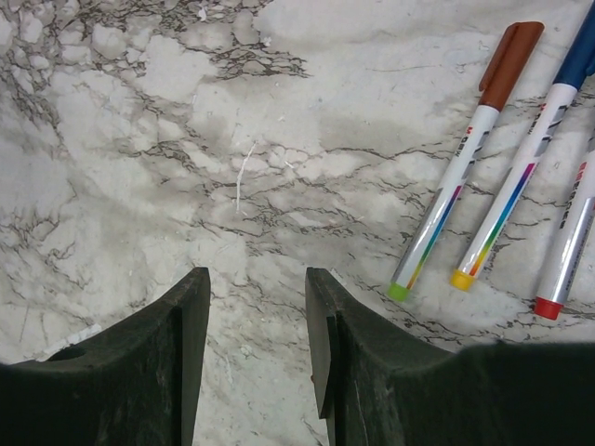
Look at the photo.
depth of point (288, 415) Approximately 0.221 m.
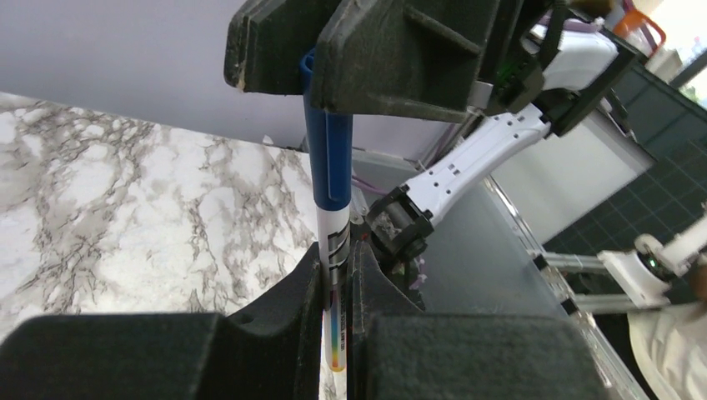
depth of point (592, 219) Approximately 1.996 m.
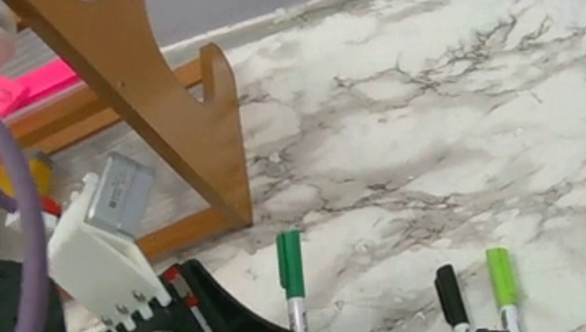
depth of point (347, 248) Approximately 0.483 m.
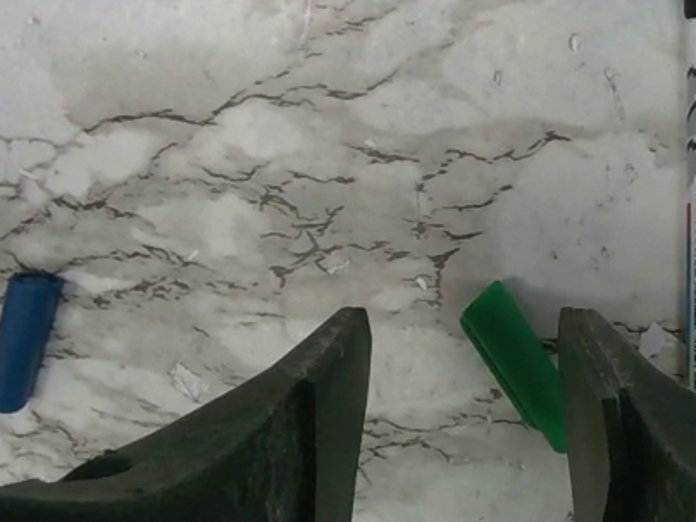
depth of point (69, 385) Approximately 0.229 m.
